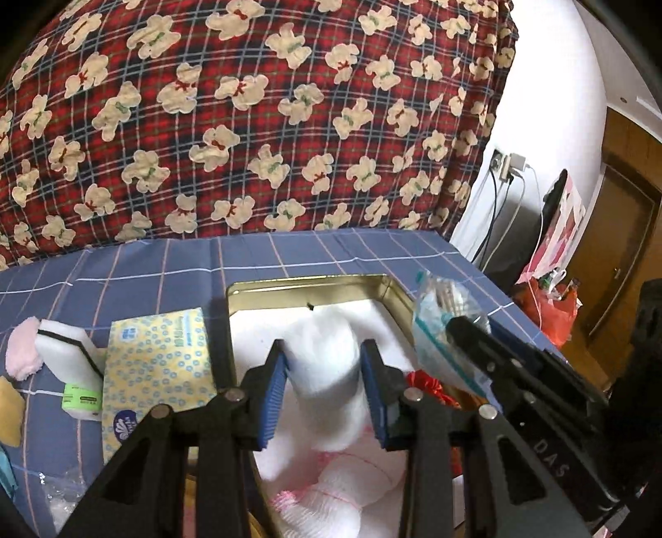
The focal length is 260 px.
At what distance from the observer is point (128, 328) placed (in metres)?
0.16

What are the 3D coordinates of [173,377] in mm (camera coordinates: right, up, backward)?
(-103, -65, -143)

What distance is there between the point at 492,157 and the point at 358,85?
517 mm

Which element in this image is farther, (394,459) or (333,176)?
(333,176)

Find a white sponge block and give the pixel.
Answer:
(66, 348)

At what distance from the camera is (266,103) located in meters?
0.29

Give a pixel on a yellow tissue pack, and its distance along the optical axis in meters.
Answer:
(157,368), 0.143 meters

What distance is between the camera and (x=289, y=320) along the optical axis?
274mm

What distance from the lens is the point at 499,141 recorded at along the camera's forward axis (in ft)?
1.79

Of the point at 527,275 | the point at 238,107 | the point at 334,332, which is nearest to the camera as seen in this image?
the point at 334,332

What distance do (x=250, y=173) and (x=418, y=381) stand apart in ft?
1.22

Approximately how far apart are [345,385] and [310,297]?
191mm

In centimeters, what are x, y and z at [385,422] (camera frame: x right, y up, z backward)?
(1.9, -4.4, -7.0)

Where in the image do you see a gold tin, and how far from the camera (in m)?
(389, 290), 0.307 m

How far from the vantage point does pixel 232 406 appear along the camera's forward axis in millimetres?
72

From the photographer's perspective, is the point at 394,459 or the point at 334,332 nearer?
the point at 334,332

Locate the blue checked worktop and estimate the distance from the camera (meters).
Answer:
(166, 265), 0.314 meters

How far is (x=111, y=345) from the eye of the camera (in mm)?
145

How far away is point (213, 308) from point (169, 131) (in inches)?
10.00

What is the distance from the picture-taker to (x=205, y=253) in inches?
14.00

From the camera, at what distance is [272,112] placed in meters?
0.31
